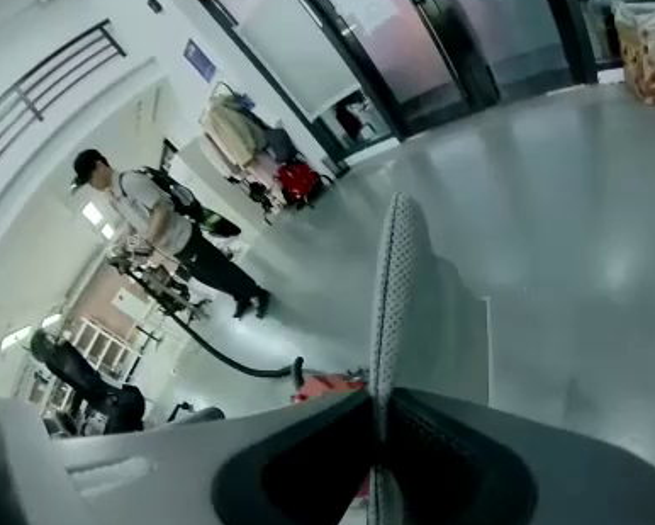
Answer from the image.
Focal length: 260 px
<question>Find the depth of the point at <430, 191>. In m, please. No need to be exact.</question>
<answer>The point at <430, 191> sits about 1.4 meters away.</answer>
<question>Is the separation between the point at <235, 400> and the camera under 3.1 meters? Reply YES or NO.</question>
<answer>YES</answer>
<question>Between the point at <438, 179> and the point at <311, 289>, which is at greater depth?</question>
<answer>The point at <311, 289> is further.</answer>
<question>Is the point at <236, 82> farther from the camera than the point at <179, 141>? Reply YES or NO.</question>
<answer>NO</answer>
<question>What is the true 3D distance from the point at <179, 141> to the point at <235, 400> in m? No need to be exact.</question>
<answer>4.2 meters</answer>
